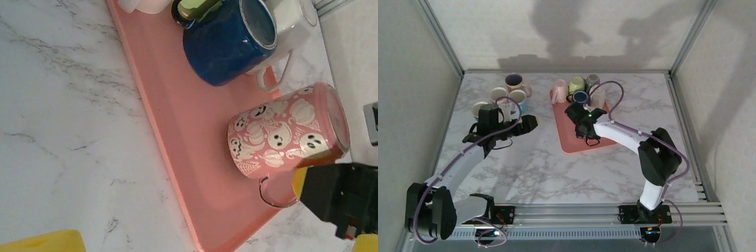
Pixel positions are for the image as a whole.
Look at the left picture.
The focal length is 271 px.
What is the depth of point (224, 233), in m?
0.32
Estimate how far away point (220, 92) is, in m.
0.36
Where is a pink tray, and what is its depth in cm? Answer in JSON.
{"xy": [189, 135], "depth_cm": 31.1}
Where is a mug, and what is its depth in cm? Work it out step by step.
Pixel: (286, 133)
Edges: (240, 171), (338, 99)
Apparent span = sqrt((338 - 240)^2 + (171 - 99)^2) = 122 px
True span ≈ 13.6 cm
Distance = focal length * true span / apparent span = 271 * 13.6 / 122 = 30.2 cm
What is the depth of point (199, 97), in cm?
33.5
